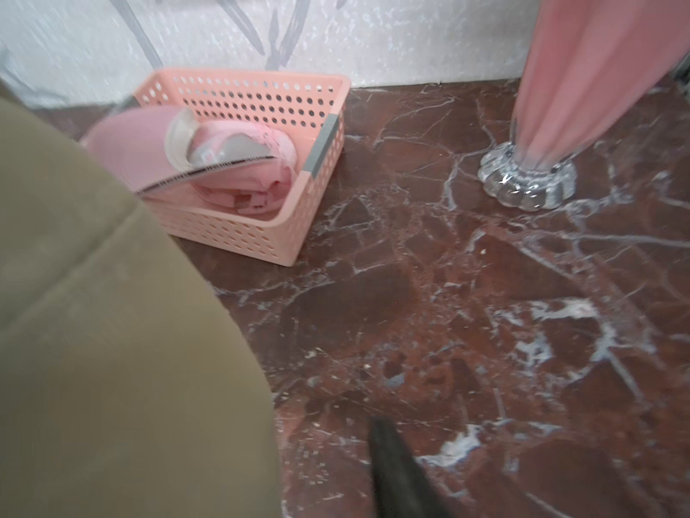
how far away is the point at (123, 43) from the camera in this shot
Maybe 46.5 cm.
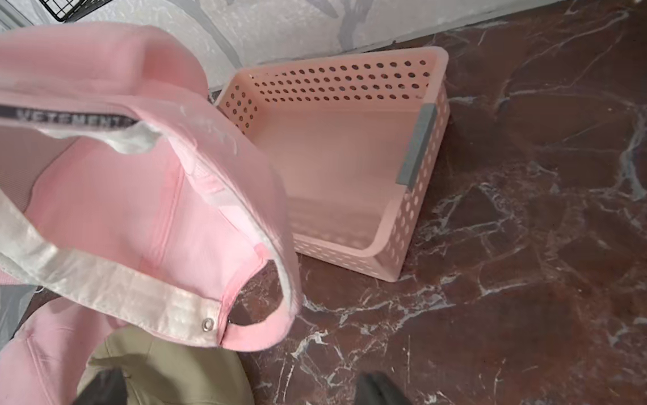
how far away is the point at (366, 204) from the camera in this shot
Maybe 43.6 cm.
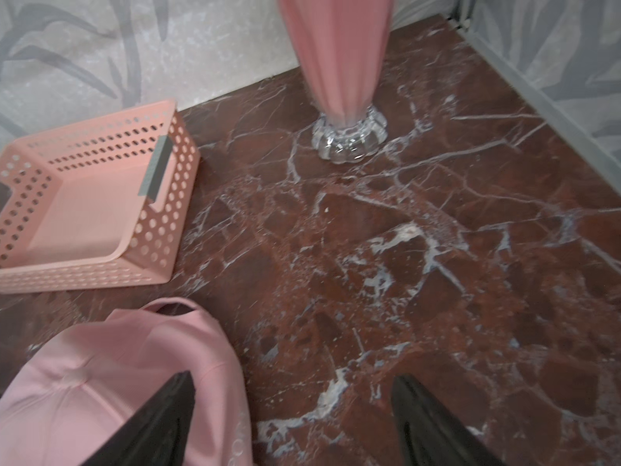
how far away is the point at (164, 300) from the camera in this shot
Maybe 27.0 cm.
